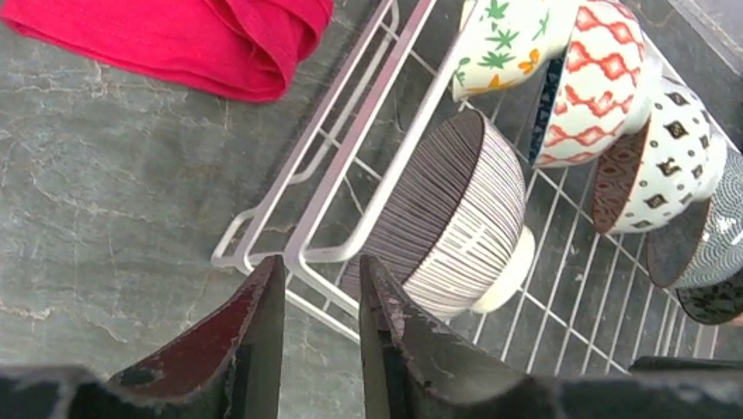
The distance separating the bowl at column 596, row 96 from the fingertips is 0.222 metres.
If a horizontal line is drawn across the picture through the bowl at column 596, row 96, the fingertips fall below it.
